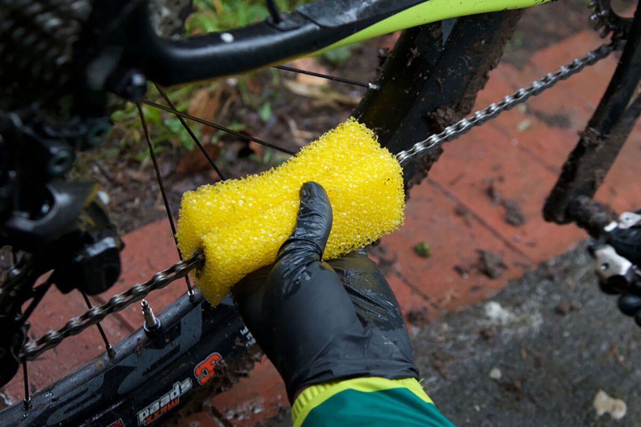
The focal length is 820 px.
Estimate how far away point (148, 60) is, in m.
0.464
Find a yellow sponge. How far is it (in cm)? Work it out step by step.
Position in the image: (274, 206)
Edges: (182, 250), (399, 166)
Apparent size = √((399 − 182)² + (250 − 166)²) = 233 px
True size ≈ 16.8 cm
Depth = focal length × true size / apparent size = 820 × 16.8 / 233 = 59.1 cm
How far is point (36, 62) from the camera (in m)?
0.448
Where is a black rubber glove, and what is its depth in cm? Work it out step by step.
Position in the image: (324, 309)
Edges: (282, 246), (368, 374)
Apparent size = √((368 − 282)² + (374 − 246)²) = 154 px
True size ≈ 10.6 cm
Depth = focal length × true size / apparent size = 820 × 10.6 / 154 = 56.4 cm
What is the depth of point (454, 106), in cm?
66.4
